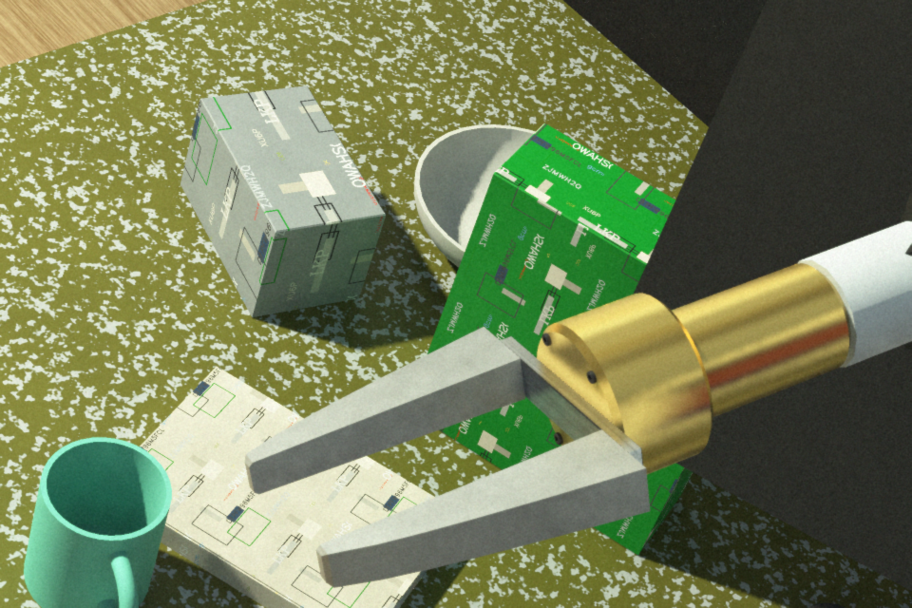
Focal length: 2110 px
Compute the depth of the book located at <274, 522> in camera coordinates.
A: 7.6 ft B: 3.9 ft
B: 3.9 ft

distance camera the box located at <280, 199>
A: 4.3 ft B: 1.2 ft C: 0.6 ft D: 2.3 ft
A: 4.3 ft

Of the surface at <838, 453> and the surface at <477, 442>, which one is farther from the camera?
A: the surface at <477, 442> B: the surface at <838, 453>
A: the surface at <477, 442>

